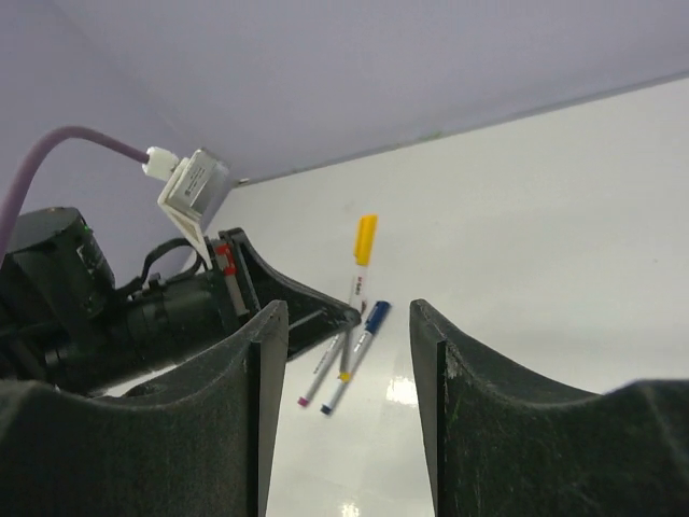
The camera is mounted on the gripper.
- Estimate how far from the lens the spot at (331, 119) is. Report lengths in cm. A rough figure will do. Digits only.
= 72
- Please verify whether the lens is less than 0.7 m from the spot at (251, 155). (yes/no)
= no
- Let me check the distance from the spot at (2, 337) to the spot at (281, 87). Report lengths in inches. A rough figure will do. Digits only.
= 23
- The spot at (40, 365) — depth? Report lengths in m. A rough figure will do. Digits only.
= 0.24
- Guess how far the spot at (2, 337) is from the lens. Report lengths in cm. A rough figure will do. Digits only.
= 23
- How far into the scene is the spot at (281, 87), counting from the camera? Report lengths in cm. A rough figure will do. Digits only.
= 70
